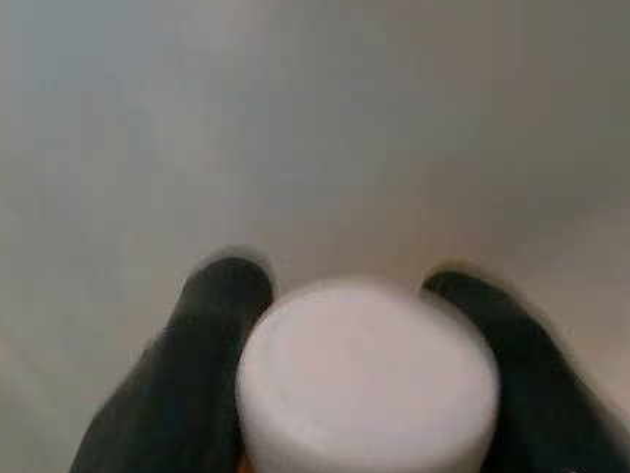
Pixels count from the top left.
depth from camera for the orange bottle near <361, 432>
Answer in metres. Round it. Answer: 0.06 metres
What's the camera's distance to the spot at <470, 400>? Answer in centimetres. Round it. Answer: 6 centimetres
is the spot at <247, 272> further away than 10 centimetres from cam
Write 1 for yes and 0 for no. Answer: 0
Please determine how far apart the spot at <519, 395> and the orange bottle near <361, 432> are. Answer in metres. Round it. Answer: 0.02 metres
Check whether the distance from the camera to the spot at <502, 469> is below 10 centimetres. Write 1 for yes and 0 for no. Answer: 1
